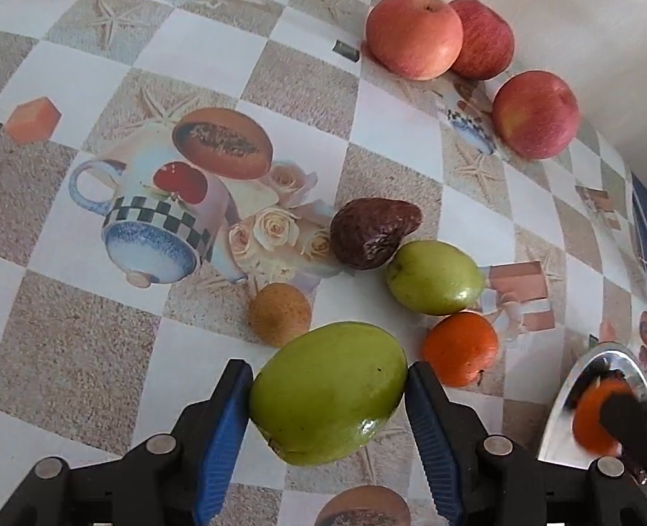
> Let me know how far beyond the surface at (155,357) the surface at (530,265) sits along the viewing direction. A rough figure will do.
4 inches.
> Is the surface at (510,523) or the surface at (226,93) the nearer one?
That would be the surface at (510,523).
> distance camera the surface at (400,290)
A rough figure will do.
7 inches from the camera.
